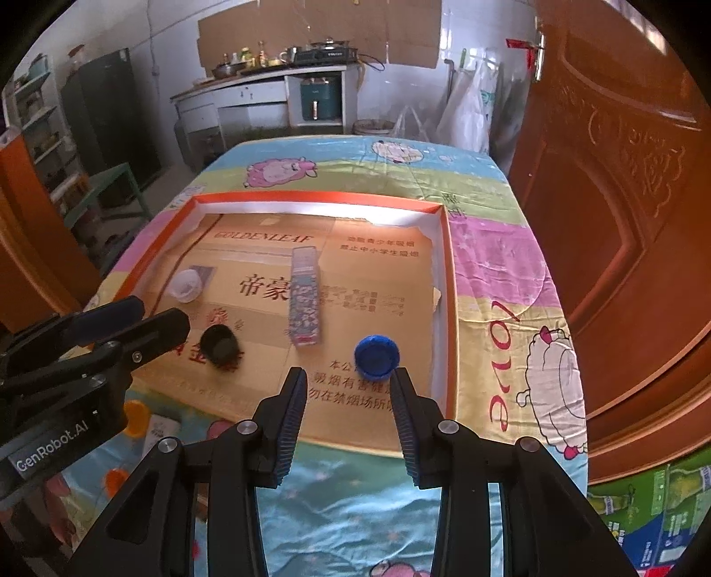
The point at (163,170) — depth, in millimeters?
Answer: 2059 mm
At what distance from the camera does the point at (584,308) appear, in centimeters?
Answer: 42.1 cm
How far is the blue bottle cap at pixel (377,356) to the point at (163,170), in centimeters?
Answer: 302.0 cm
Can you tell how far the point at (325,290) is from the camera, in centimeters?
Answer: 22.2 cm
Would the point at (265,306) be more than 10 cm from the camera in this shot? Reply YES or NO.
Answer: YES
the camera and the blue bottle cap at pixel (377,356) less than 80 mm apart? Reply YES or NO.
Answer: NO
